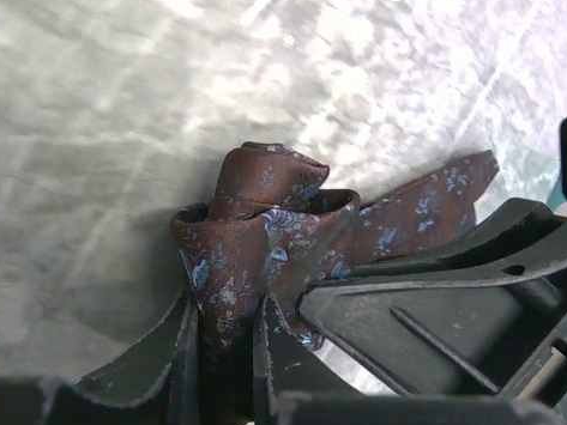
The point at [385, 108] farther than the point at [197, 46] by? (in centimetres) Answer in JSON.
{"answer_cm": 8.5}
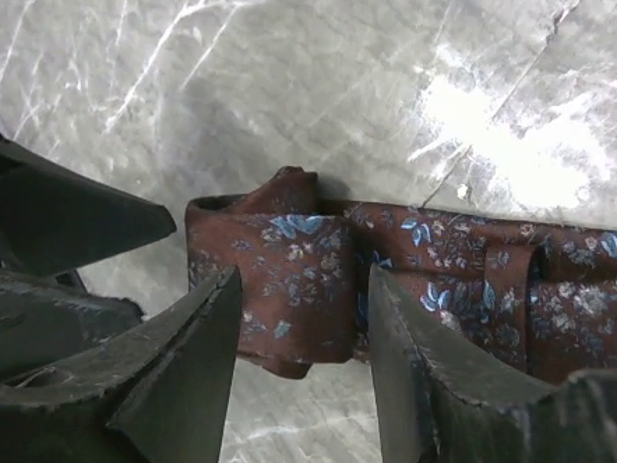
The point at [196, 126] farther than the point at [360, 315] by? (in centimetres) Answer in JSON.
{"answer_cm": 8.0}
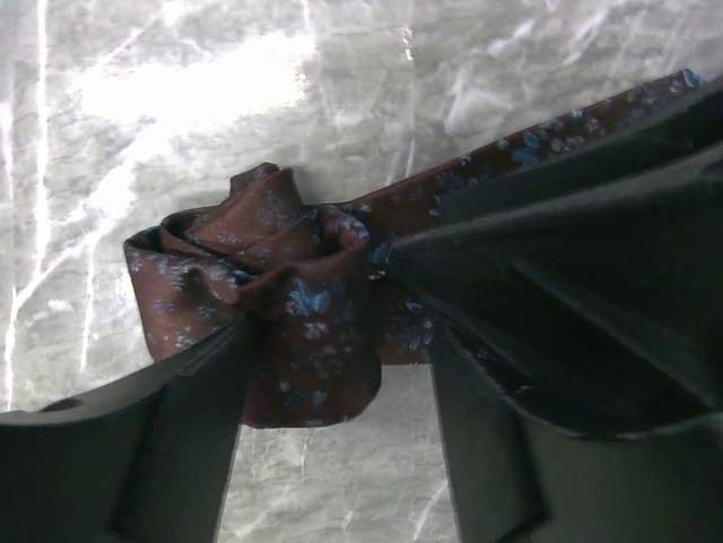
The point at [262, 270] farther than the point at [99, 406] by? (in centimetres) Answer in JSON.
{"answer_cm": 6.1}
